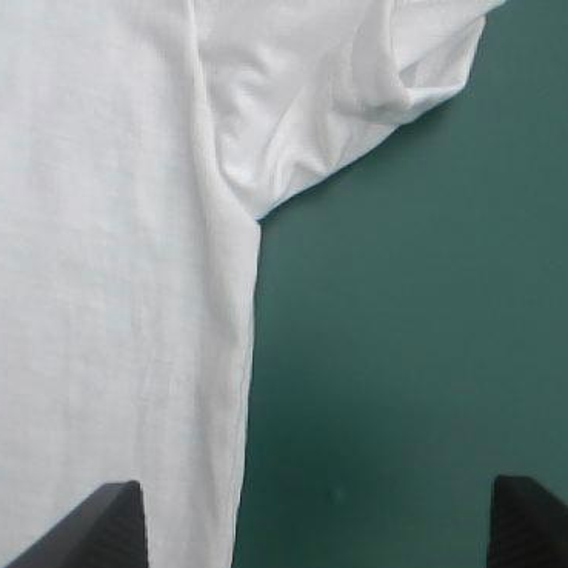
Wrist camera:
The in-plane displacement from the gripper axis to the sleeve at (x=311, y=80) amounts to 0.1 cm to the right and 6.3 cm up.
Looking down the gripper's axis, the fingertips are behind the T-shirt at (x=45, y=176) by 13.6 cm.
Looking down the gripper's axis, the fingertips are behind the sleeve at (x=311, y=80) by 15.4 cm.
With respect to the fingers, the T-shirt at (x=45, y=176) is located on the left.
